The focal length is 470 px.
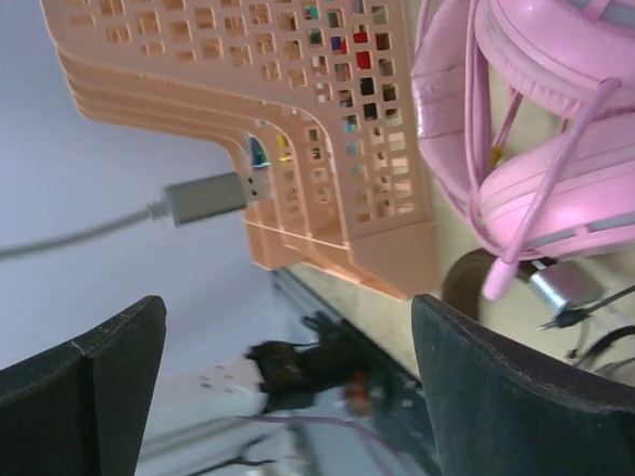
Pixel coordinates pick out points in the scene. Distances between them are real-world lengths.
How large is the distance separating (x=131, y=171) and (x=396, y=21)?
512 mm

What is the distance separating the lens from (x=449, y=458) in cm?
11.4

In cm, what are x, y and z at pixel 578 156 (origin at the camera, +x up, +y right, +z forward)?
(3.1, 9.9, 18.5)

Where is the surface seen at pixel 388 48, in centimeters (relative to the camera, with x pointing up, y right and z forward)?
(15.8, 5.8, 40.0)

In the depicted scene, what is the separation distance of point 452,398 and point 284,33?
31.7 cm

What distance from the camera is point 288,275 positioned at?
0.844 meters

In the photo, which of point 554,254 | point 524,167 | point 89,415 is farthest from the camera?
point 554,254

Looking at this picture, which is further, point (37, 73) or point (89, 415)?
point (37, 73)

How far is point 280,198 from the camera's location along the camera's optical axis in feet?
1.785

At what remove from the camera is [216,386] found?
1.809 feet

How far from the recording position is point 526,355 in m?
0.095

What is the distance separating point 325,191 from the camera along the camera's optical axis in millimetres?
480

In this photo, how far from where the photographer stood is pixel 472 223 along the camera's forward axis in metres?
0.296

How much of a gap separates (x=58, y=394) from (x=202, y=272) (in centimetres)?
78.6

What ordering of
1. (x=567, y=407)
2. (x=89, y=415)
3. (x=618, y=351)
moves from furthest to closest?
(x=618, y=351), (x=89, y=415), (x=567, y=407)

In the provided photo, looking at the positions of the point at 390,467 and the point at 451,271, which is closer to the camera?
the point at 451,271

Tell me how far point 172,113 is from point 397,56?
27.9 cm

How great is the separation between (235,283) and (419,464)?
467 mm

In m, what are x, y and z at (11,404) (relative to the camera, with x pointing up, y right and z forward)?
(-0.024, -0.044, 0.065)

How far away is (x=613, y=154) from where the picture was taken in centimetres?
18.0

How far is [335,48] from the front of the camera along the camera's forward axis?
1.252ft

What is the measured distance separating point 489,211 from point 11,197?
706 millimetres

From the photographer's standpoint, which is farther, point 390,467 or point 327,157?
point 390,467
